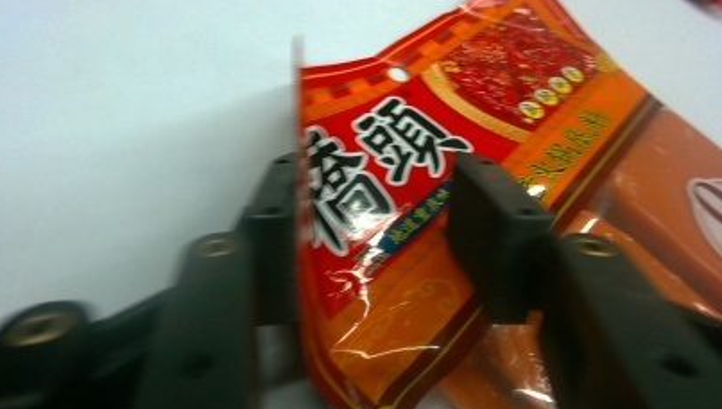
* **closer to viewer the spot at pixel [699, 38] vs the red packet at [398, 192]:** The red packet at [398, 192].
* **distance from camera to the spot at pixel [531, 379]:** 7.8 centimeters.
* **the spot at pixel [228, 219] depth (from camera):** 10.1 centimeters.
